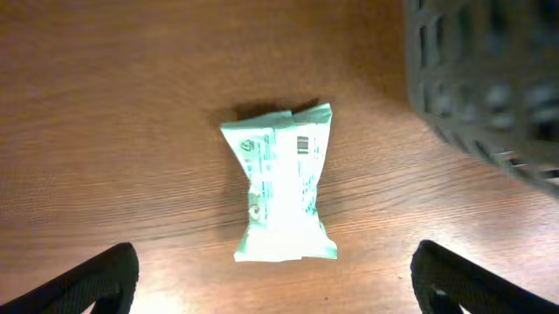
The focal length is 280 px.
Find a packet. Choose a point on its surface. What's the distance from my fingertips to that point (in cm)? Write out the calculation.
Where the fingertips would meet: pixel (277, 258), depth ≈ 9.5 cm
Packet: pixel (278, 140), depth ≈ 20.9 cm
Forward = object depth − fingertip depth = 20.9 − 9.5 = 11.4 cm
Right of the fingertips ≈ -0.1 cm
Down from the fingertips ≈ -4.6 cm
Straight-line distance = √(forward² + right² + down²) = √(11.4² + (-0.1)² + (-4.6)²) = 12.3 cm
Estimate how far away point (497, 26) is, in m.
0.111
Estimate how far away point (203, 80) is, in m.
0.228
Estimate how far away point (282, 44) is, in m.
0.224
